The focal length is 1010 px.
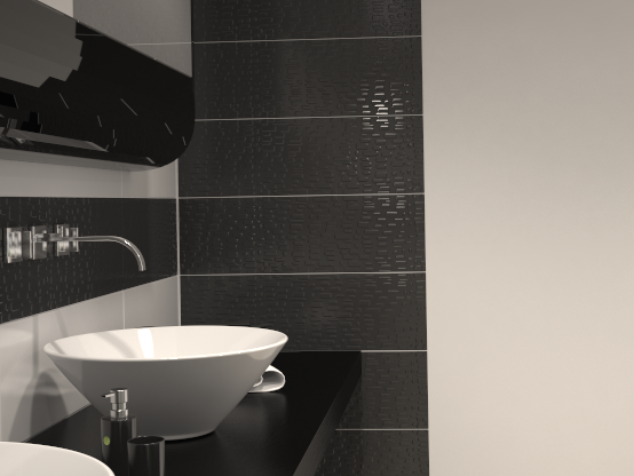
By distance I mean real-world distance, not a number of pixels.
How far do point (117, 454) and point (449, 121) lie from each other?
211cm

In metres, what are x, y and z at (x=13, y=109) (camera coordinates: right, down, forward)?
(-0.54, -0.23, 1.83)

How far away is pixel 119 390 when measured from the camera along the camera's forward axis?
1.81 m

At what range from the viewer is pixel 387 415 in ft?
11.9

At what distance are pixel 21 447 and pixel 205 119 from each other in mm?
2404

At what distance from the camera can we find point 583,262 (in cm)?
353

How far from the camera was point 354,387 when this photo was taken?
10.9ft

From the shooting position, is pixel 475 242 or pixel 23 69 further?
pixel 475 242

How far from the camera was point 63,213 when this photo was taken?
2610mm

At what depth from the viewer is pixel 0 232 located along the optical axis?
2246 mm

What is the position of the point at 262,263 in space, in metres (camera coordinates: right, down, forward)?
(-0.19, 0.09, 3.67)

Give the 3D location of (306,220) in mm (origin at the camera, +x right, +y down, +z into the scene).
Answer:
(-38, -64, 3647)

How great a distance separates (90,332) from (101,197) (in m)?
0.39

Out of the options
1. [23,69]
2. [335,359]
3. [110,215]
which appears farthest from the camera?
[335,359]

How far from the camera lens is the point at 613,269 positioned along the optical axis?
3523 millimetres

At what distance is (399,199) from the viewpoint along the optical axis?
360cm

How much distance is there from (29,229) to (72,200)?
0.29 m

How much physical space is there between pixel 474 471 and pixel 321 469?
0.55m

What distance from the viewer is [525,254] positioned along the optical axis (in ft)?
11.7

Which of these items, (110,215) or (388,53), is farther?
(388,53)

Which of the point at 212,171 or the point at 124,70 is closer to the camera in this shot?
the point at 124,70

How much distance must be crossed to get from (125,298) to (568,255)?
153cm

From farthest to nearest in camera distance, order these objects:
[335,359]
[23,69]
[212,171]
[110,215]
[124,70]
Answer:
[212,171]
[335,359]
[110,215]
[124,70]
[23,69]
